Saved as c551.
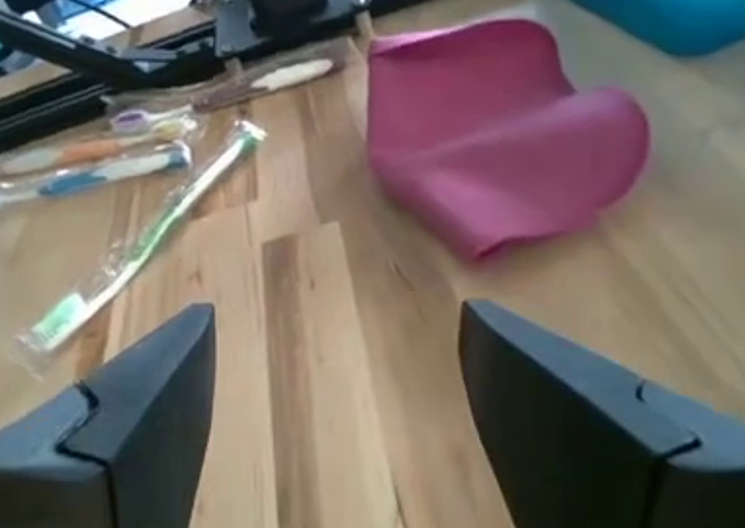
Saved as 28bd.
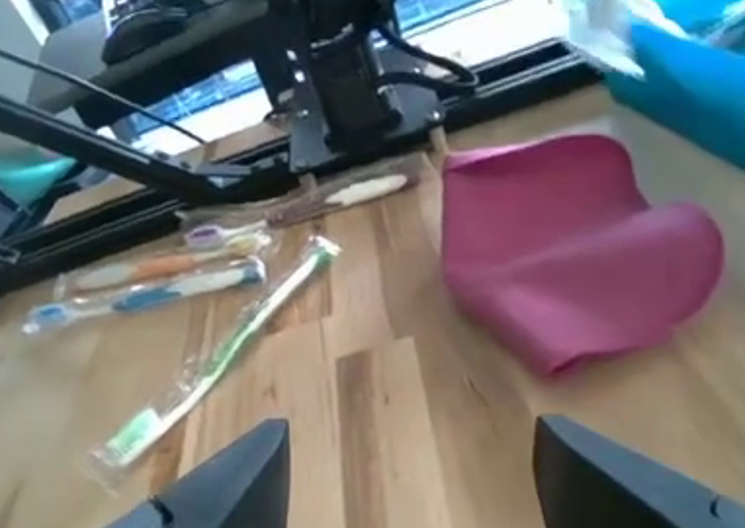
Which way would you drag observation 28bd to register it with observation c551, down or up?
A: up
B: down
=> A
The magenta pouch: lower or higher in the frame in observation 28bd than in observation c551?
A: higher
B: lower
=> B
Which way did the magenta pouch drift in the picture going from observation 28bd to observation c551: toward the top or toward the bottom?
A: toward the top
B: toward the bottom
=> A
